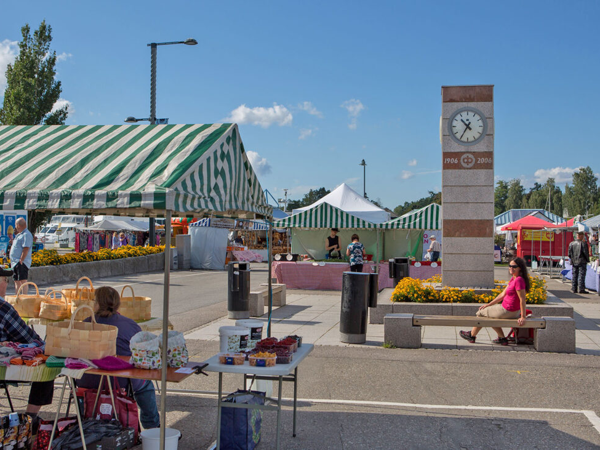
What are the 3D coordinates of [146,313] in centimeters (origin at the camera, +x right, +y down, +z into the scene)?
(-174, 100, 648)

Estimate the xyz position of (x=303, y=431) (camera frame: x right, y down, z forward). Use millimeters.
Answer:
(29, 1911, 5270)

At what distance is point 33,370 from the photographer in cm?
434

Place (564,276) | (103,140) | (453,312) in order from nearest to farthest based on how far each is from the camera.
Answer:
(103,140)
(453,312)
(564,276)

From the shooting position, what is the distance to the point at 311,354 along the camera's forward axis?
8.47m

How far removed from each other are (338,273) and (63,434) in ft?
45.7

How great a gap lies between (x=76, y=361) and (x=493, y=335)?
25.6 ft

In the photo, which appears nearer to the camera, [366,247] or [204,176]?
[204,176]

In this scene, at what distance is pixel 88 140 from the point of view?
6024mm

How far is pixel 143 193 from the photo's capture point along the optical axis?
4.43m

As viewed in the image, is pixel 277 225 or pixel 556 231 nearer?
pixel 277 225

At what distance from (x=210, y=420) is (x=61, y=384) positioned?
2191 millimetres

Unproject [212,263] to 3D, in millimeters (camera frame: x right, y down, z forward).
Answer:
(-4063, 1806, 26615)

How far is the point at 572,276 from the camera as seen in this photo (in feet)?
62.0

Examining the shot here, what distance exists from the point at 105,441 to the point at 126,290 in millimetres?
12656

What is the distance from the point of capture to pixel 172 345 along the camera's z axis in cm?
446

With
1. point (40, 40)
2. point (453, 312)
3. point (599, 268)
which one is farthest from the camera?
point (40, 40)

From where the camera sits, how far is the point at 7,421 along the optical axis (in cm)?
444

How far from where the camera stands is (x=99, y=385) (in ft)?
15.4

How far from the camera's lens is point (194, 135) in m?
5.63

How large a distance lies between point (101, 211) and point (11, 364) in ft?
7.02

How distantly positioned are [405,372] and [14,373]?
15.7 feet

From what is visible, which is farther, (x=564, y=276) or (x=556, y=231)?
(x=556, y=231)
